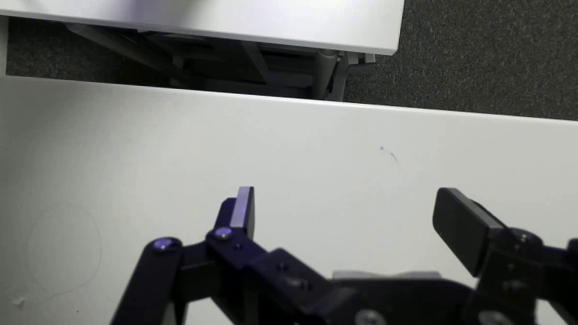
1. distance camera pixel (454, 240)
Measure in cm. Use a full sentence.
The depth of pixel (454, 240) is 15 centimetres.
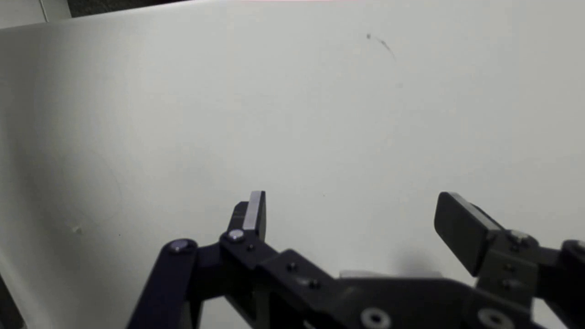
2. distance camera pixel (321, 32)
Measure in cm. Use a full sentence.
The depth of pixel (321, 32) is 23 centimetres.
